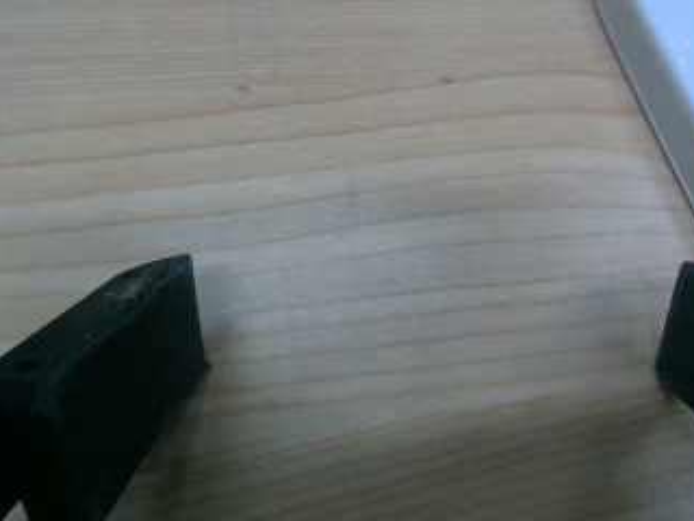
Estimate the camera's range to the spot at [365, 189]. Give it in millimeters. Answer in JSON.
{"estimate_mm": 113}
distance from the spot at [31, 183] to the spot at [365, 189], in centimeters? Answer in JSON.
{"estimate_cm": 8.1}
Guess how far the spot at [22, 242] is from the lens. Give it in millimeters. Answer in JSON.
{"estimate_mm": 113}
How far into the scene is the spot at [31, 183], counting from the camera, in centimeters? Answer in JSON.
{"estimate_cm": 12.0}
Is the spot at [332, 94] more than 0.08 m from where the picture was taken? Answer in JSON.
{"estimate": true}
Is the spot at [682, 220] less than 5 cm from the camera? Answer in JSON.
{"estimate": false}
